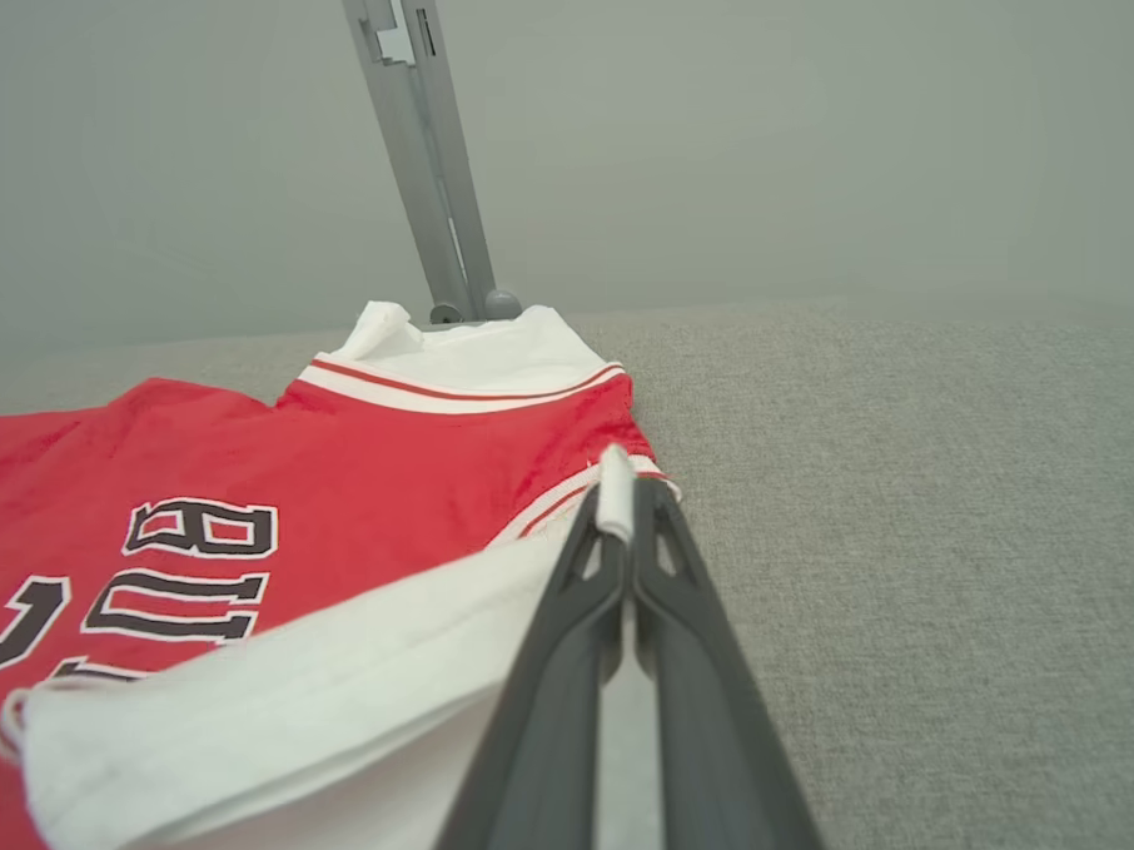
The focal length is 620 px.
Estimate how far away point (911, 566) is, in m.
0.200
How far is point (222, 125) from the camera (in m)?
0.525
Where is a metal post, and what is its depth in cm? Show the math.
Pixel: (427, 152)
Opposite edges: (391, 169), (466, 148)
Size in the image = sqrt((466 - 391)^2 + (169 - 148)^2) = 78 px
Actual size: about 7.0 cm
Distance = focal length * actual size / size in the image = 620 * 7.0 / 78 = 55.6 cm
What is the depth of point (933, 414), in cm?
25.9
